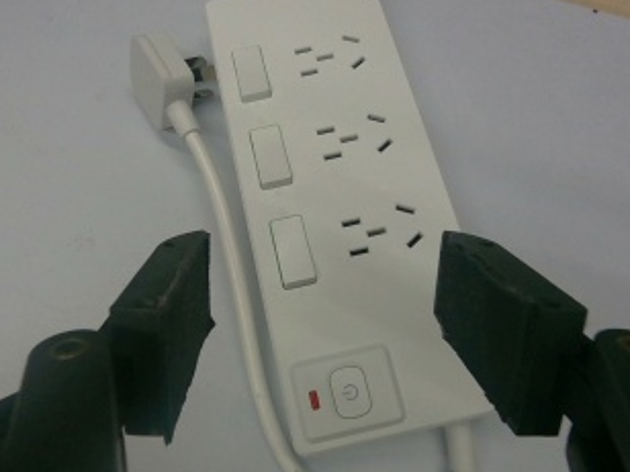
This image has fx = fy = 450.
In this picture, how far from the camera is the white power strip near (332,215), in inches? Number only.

7

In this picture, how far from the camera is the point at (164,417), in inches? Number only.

3

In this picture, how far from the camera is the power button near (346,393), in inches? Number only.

6

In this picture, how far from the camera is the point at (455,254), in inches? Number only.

4

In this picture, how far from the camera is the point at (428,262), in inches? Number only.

7

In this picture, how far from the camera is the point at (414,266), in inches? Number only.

7

